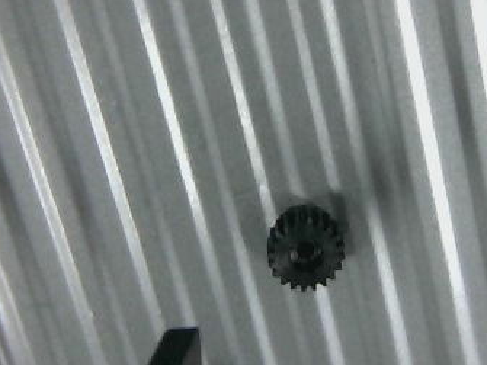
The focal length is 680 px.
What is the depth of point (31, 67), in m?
0.18
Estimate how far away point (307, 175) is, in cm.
19.5
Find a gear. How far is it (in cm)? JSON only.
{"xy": [304, 237], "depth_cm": 18.8}
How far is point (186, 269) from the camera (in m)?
0.20
